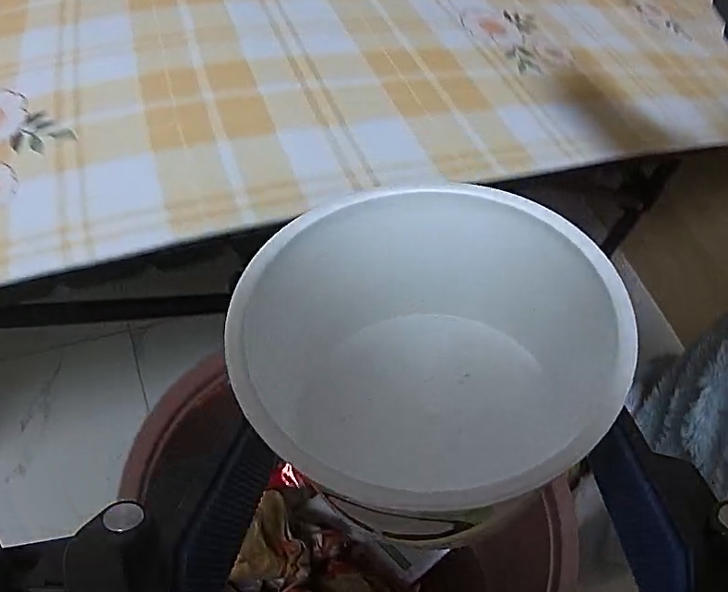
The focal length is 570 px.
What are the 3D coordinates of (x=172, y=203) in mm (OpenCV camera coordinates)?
(-66, -30, 184)

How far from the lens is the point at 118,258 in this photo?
0.557 feet

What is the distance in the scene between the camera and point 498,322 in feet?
0.389

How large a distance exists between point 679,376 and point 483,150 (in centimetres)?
26.7

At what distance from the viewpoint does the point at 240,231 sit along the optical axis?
0.607ft

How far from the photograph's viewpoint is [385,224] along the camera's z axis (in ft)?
0.382

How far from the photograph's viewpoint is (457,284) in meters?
0.121

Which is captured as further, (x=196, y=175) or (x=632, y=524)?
(x=196, y=175)

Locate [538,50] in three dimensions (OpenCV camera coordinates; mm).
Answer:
(98, -141, 293)

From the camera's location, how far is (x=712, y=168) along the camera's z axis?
0.706m

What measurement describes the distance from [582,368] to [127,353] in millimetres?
652

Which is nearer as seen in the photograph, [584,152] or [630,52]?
[584,152]

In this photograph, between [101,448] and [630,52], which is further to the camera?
[101,448]

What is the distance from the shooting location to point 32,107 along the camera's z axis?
194 mm

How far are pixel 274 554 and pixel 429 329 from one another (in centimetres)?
28.7

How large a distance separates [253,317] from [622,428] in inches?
2.73

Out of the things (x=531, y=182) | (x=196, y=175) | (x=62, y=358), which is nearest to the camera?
(x=196, y=175)

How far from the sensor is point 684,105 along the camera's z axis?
0.997 ft

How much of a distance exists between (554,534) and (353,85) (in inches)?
10.69

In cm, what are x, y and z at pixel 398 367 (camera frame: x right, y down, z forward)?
(0.7, 1.5, 11.5)

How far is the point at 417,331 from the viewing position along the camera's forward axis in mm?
122

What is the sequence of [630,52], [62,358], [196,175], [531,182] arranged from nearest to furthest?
[196,175]
[531,182]
[630,52]
[62,358]

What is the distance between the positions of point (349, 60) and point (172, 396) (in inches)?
7.89
